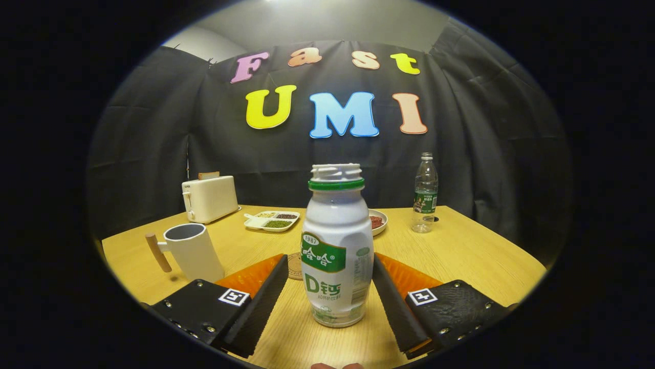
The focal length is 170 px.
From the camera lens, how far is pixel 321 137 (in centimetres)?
77.2

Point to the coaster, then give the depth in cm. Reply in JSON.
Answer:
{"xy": [295, 265], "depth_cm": 25.4}

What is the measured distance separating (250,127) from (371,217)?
2.676ft

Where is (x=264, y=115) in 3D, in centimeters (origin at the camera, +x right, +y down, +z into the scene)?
(-36.8, -47.9, 78.3)

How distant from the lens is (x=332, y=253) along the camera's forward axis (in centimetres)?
9.5

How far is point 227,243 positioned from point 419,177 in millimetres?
485

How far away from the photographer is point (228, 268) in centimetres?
21.9

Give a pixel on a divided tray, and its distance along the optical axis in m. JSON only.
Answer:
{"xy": [271, 221], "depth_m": 0.458}

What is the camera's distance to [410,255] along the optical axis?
0.268 m

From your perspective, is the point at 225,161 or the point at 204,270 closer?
the point at 204,270

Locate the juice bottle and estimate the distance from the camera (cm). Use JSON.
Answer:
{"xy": [337, 245], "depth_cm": 9.5}

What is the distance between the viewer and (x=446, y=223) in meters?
0.409

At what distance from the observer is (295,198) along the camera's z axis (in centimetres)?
81.1

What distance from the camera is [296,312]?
14.2 cm

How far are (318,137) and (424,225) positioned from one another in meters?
0.645

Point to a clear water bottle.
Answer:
[425,193]

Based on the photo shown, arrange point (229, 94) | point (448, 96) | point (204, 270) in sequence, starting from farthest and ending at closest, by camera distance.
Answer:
1. point (229, 94)
2. point (448, 96)
3. point (204, 270)

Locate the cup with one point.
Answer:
[192,251]

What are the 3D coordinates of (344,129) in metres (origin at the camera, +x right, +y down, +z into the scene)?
(0.063, -0.342, 0.760)

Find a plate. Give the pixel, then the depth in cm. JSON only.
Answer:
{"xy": [378, 222], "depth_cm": 42.8}

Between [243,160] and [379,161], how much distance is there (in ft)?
2.337

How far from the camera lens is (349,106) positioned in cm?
74.6

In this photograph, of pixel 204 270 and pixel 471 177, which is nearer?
pixel 204 270
